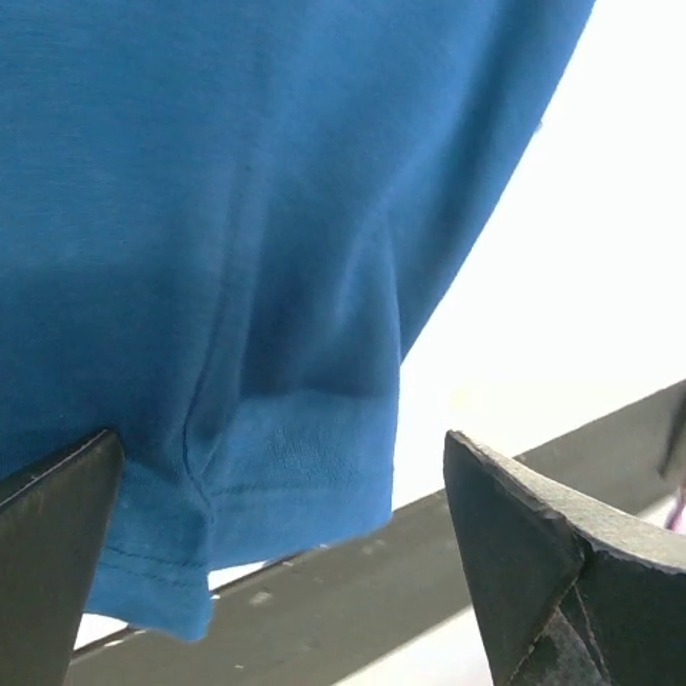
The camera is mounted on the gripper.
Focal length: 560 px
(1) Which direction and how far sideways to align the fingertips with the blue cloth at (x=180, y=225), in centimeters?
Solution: For the blue cloth at (x=180, y=225): 2.0cm left.
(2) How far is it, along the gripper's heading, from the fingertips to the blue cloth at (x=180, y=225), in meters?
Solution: I'd say 0.022m.
